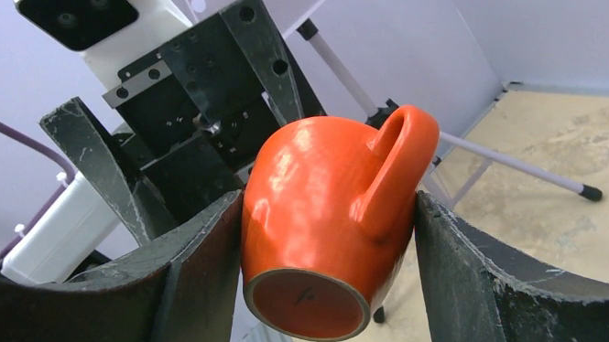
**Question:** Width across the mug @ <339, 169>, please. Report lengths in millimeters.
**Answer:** 56 mm

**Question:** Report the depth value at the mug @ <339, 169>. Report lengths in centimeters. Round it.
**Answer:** 12 cm

